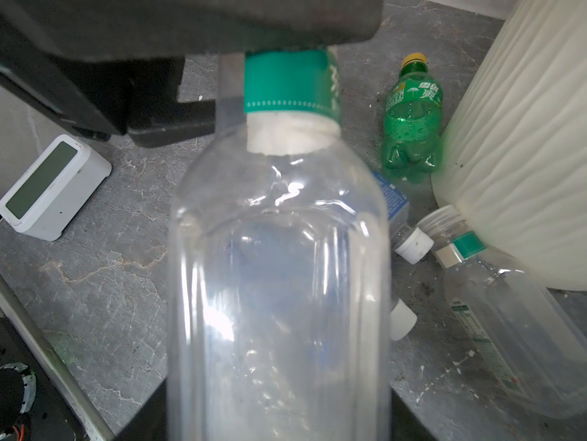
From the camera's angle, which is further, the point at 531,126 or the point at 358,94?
the point at 358,94

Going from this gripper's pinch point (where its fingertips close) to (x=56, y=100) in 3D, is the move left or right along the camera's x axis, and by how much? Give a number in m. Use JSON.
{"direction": "left", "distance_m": 0.058}

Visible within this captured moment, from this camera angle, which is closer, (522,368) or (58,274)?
(522,368)

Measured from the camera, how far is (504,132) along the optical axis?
0.187 meters

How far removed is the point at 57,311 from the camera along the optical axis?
298 mm

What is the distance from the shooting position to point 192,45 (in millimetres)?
51

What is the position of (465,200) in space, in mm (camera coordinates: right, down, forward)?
(163, -18, 249)

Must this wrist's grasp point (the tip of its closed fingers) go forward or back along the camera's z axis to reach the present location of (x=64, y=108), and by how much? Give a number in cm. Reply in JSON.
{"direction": "back", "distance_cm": 2.6}

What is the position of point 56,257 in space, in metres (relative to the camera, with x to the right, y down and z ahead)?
(-0.336, 0.049, 0.324)

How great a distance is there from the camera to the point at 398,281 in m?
0.277

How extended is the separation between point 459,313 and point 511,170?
126mm

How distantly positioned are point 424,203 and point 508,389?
0.175 meters

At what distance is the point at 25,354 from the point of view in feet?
0.905

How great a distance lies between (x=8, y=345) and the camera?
278 mm

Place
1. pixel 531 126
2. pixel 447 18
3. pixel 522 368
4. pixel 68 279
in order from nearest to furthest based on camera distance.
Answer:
pixel 531 126, pixel 522 368, pixel 68 279, pixel 447 18

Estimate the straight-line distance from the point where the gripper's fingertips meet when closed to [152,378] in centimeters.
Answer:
25.3

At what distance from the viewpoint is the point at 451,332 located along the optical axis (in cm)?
25.8

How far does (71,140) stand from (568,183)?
521 millimetres

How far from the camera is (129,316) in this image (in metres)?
0.288

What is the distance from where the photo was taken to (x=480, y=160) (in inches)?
8.52

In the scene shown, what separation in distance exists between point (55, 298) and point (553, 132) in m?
0.510

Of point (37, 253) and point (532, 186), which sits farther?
point (37, 253)

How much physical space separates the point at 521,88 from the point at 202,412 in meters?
0.232

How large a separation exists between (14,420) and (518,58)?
0.536 metres

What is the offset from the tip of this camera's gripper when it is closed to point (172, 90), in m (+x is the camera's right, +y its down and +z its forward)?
(-0.040, -0.099, 0.001)

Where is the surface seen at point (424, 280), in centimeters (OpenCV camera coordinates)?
(13.9, 6.0, 27.6)

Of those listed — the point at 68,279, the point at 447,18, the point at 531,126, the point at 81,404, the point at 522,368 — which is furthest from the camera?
the point at 447,18
